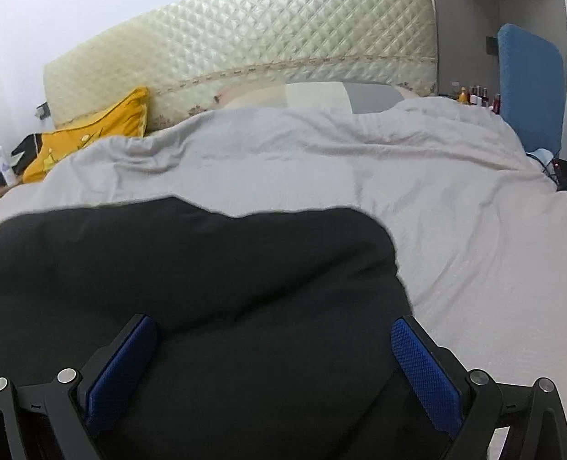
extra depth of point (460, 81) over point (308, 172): 16.7 inches
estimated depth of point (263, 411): 3.3 inches
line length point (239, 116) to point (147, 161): 8.8 inches
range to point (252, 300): 4.7 inches
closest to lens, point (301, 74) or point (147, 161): Point (147, 161)
